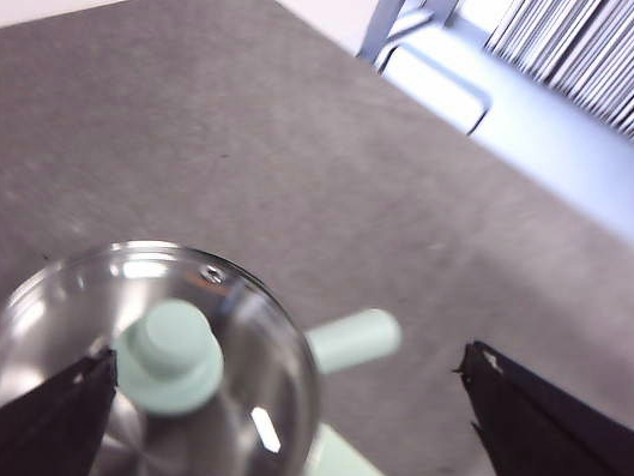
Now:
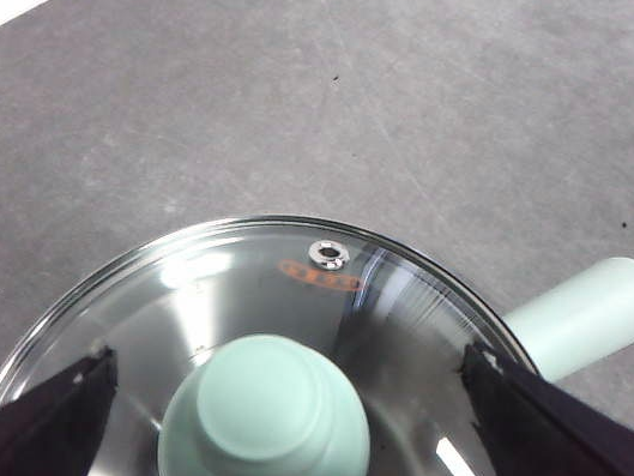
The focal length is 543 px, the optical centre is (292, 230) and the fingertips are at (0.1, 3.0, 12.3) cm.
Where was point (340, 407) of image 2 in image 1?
[213, 348]
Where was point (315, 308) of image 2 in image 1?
[201, 302]
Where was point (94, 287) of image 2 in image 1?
[71, 267]
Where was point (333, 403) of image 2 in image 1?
[210, 344]
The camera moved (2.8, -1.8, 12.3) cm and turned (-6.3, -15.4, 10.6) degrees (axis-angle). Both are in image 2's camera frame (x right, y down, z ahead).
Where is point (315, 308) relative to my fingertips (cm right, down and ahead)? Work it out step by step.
Match in image 1: (201, 302)
Lens distortion: small
Without the rotation = (201, 302) rotated by (6.3, 15.4, -10.6) degrees = (357, 243)
Parallax in y = 243 - 308 = -65 px
Pixels from centre = 243 - 230 = 13 px
Depth = (focal length · move down - pixels from centre · move ahead) / parallax = (543 · (-1.8) - 13 · 12.3) / (-65) = (-977.4 - 159.9) / (-65) = -1137.3 / (-65) = 17.5 cm
Right of the camera = (x - centre x) · depth / focal length = (315 - 292) · 17.5 / 543 = 0.7 cm
Down from the camera = (y - centre y) · depth / focal length = (308 - 230) · 17.5 / 543 = 2.5 cm
From the fingertips = (right, down, depth) - fingertips = (0.7, 2.5, 17.5) - (0.1, 3.0, 12.3) = (0.6, -0.5, 5.2) cm
Between the fingers? no
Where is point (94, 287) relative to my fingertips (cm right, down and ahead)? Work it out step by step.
Match in image 1: (71, 267)
Lens distortion: small
Without the rotation = (71, 267) rotated by (6.3, 15.4, -10.6) degrees = (232, 231)
Parallax in x = 232 - 94 = 138 px
Pixels from centre = 232 - 292 = -60 px
Depth = (focal length · move right - pixels from centre · move ahead) / parallax = (543 · 2.8 - (-60) · 12.3) / 138 = (1520.4 - (-738)) / 138 = 2258.4 / 138 = 16.4 cm
Right of the camera = (x - centre x) · depth / focal length = (94 - 292) · 16.4 / 543 = -6.0 cm
Down from the camera = (y - centre y) · depth / focal length = (287 - 230) · 16.4 / 543 = 1.7 cm
From the fingertips = (right, down, depth) - fingertips = (-6.0, 1.7, 16.4) - (0.1, 3.0, 12.3) = (-6.1, -1.3, 4.1) cm
Between the fingers? no
